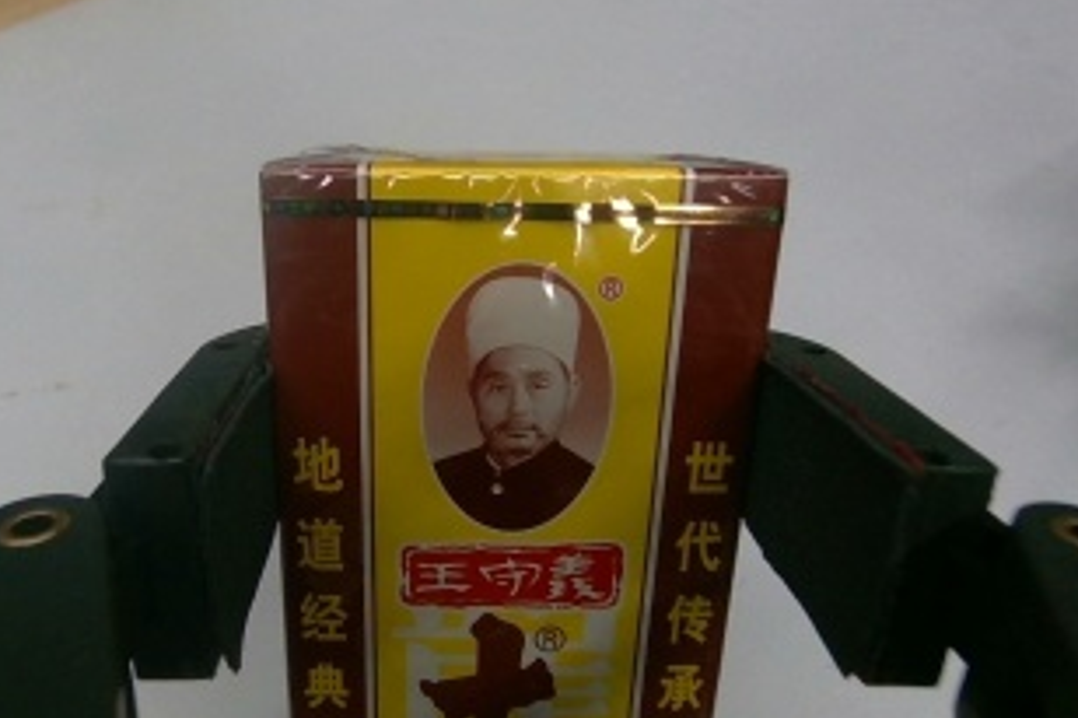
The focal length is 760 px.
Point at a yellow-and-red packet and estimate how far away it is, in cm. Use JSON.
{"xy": [519, 299], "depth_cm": 8.0}
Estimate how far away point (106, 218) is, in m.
0.25
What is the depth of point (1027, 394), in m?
0.21
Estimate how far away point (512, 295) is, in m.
0.08
